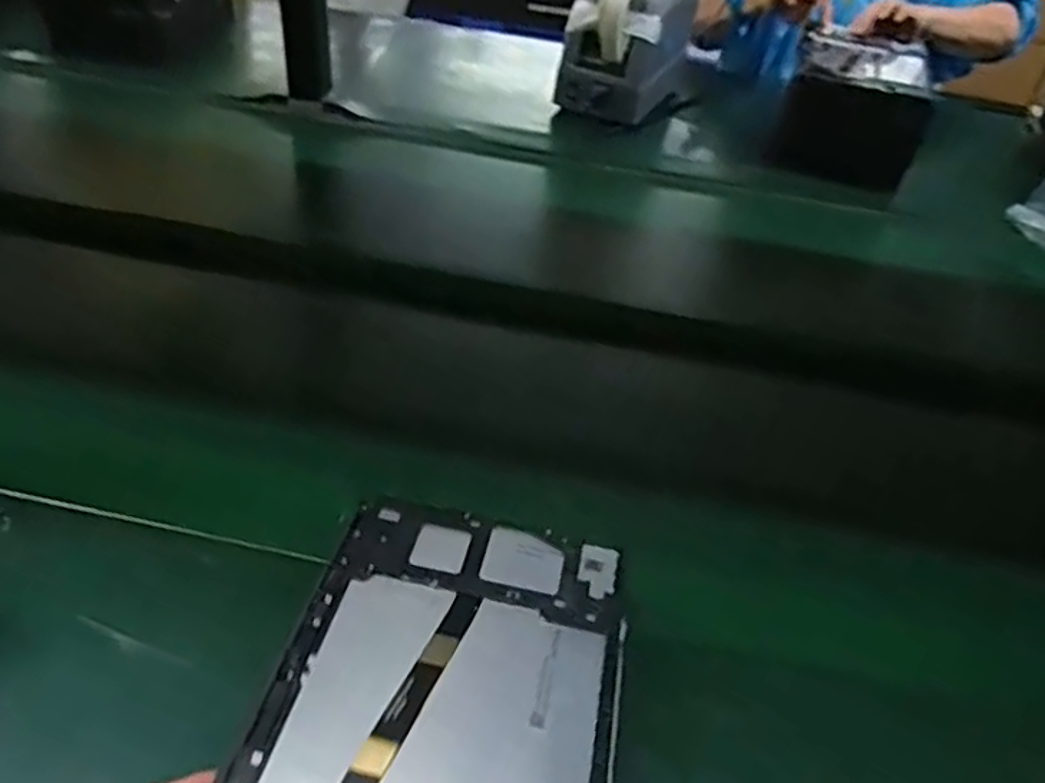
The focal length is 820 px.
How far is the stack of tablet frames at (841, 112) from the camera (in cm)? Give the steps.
Endpoints: (878, 40), (839, 184)
Physical span: about 18.4 cm
Span in the image = sqrt((878 - 839)^2 + (184 - 40)^2) = 149 px
Distance from the camera = focal length * physical span / span in the image = 820 * 18.4 / 149 = 101.3 cm
